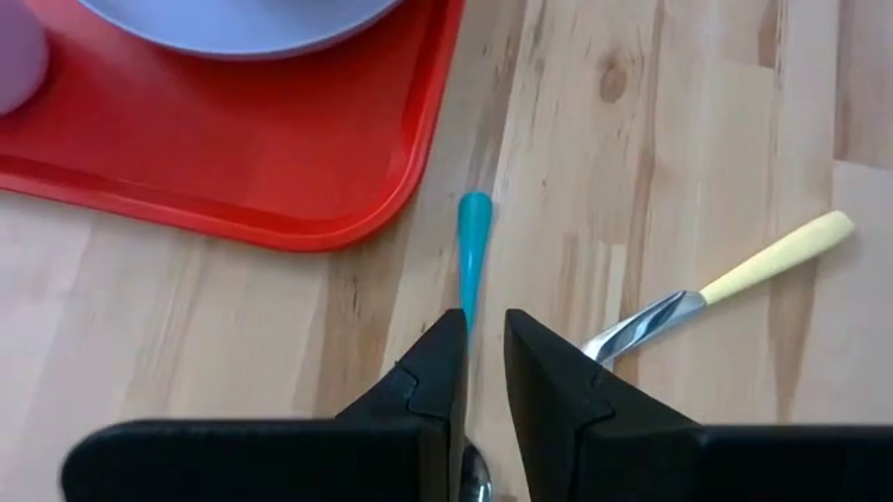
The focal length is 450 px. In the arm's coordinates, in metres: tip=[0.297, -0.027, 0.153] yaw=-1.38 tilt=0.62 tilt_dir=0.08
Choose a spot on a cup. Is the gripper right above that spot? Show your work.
Cup: at (23, 36)
Going straight down, the gripper lands at: (448, 359)
Offset right in the image ≈ -0.231 m
Offset up in the image ≈ 0.167 m
Image right, in the arm's axes = (cos(yaw), sin(yaw)) = (cos(-1.38), sin(-1.38)) = (0.190, -0.982)
Image up, in the arm's axes = (-sin(yaw), cos(yaw)) = (0.982, 0.190)
Move = offset right × image right + offset up × image up = -0.231 × (0.190, -0.982) + 0.167 × (0.982, 0.190) = (0.120, 0.259) m
Goal = tip + move = (0.297, -0.027) + (0.120, 0.259) = (0.417, 0.232) m
Distance to move = √(0.120² + 0.259²) = 0.285 m
Lined up (within 0.02 m)? 0.285 ≥ 0.02, so no
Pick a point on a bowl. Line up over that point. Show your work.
Bowl: at (249, 29)
Going straight down, the gripper lands at: (448, 359)
Offset right in the image ≈ -0.124 m
Offset up in the image ≈ 0.196 m
Image right, in the arm's axes = (cos(yaw), sin(yaw)) = (cos(-1.38), sin(-1.38)) = (0.190, -0.982)
Image up, in the arm's axes = (-sin(yaw), cos(yaw)) = (0.982, 0.190)
Move = offset right × image right + offset up × image up = -0.124 × (0.190, -0.982) + 0.196 × (0.982, 0.190) = (0.169, 0.159) m
Goal = tip + move = (0.297, -0.027) + (0.169, 0.159) = (0.466, 0.132) m
Distance to move = √(0.169² + 0.159²) = 0.232 m
Lined up already (within 0.02 m)? 0.232 ≥ 0.02, so no
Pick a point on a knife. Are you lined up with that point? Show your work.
Knife: at (826, 230)
Going straight down, the gripper lands at: (448, 359)
Offset right in the image ≈ 0.229 m
Offset up in the image ≈ 0.075 m
Image right, in the arm's axes = (cos(yaw), sin(yaw)) = (cos(-1.38), sin(-1.38)) = (0.190, -0.982)
Image up, in the arm's axes = (-sin(yaw), cos(yaw)) = (0.982, 0.190)
Move = offset right × image right + offset up × image up = 0.229 × (0.190, -0.982) + 0.075 × (0.982, 0.190) = (0.117, -0.211) m
Goal = tip + move = (0.297, -0.027) + (0.117, -0.211) = (0.414, -0.238) m
Distance to move = √(0.117² + (-0.211)²) = 0.241 m
Lined up (within 0.02 m)? 0.241 ≥ 0.02, so no
